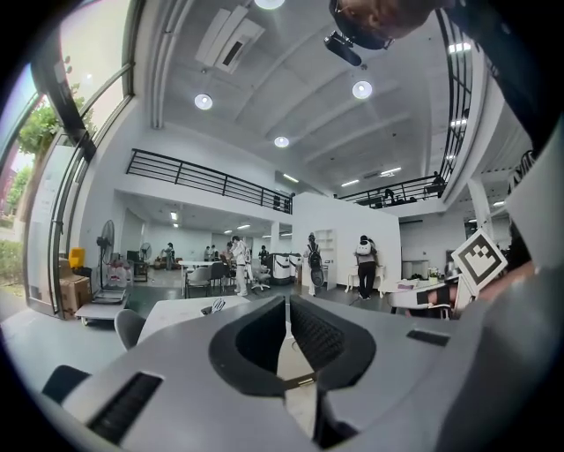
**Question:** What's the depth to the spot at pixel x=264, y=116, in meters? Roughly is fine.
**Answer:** 4.04 meters.

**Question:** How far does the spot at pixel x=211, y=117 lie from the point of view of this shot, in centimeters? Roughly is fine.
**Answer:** 360 centimeters.

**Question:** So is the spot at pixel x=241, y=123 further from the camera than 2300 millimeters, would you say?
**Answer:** Yes.

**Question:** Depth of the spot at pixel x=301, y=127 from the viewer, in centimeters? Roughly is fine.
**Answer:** 454 centimeters.

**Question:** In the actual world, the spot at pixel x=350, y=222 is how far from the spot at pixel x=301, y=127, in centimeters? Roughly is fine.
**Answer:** 416 centimeters.

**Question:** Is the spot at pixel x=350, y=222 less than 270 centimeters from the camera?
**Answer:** No.

